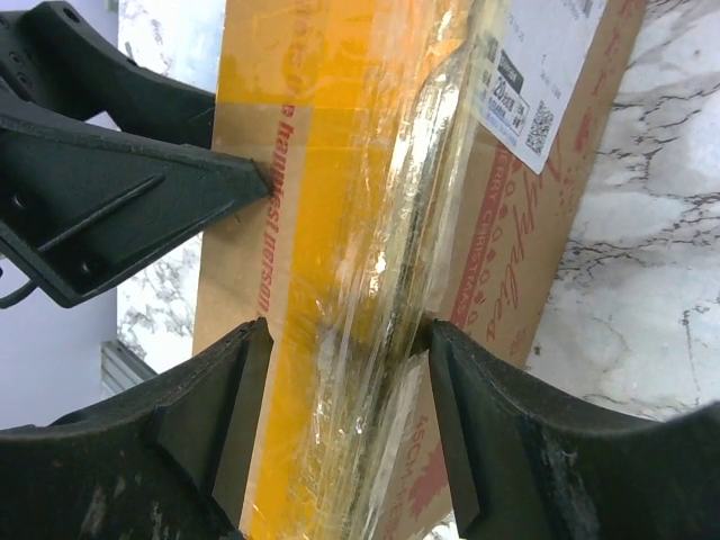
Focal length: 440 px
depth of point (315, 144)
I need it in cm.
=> 14.8 centimetres.
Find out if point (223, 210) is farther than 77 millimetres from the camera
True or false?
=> True.
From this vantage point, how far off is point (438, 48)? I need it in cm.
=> 11.8 centimetres.
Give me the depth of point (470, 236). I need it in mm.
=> 151 millimetres.
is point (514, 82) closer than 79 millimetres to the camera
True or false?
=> False.
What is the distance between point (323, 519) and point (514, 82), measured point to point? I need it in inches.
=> 6.3 inches.
